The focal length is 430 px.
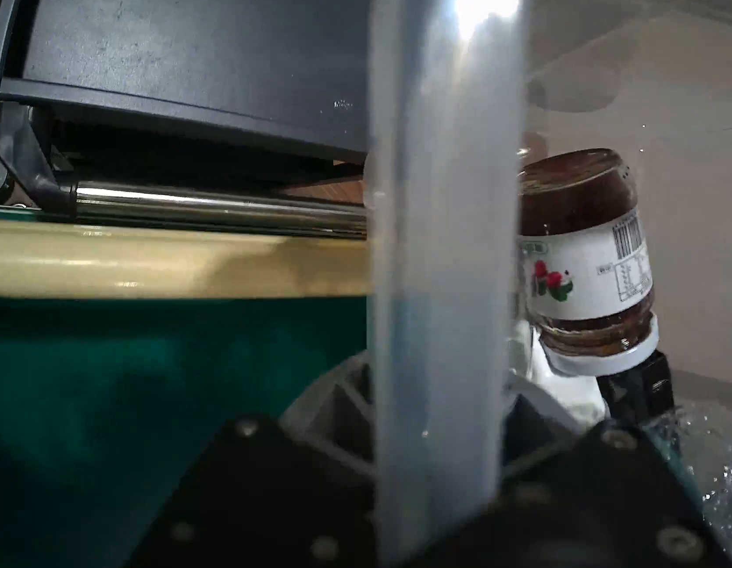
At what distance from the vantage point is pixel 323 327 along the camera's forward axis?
483 millimetres

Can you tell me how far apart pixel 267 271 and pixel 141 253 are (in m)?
0.082

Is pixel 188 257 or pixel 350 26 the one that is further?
pixel 350 26

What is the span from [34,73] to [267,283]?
22.5 centimetres

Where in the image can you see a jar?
(587,251)

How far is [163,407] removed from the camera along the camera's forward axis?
407mm

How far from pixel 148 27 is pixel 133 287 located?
0.662 feet

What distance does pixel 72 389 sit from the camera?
14.35 inches

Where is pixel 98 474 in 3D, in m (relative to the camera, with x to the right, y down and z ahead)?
(-0.242, 0.173, 0.384)

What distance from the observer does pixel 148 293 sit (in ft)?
0.908

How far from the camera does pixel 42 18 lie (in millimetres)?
263

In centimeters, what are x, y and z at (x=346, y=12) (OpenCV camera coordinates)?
(-2.5, -26.0, 38.1)

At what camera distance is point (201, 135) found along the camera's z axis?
299 mm

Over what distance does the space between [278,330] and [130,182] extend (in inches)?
8.51

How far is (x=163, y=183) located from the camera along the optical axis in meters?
0.297

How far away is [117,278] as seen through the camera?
0.264 m

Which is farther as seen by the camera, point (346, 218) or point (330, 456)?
point (346, 218)

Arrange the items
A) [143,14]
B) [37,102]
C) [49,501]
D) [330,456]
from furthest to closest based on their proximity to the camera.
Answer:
[49,501]
[143,14]
[37,102]
[330,456]
